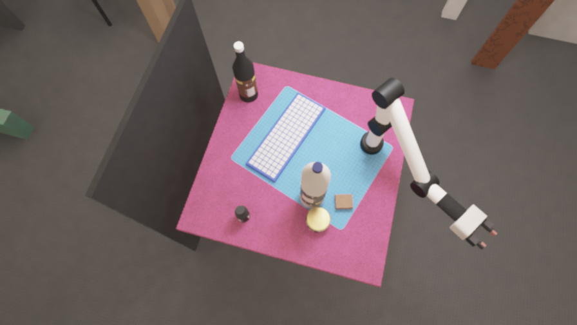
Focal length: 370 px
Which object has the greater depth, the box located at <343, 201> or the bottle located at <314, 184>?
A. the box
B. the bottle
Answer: A
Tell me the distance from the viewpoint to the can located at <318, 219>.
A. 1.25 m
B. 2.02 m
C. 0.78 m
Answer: A
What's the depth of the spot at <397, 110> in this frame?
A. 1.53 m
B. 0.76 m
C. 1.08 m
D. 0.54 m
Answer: C
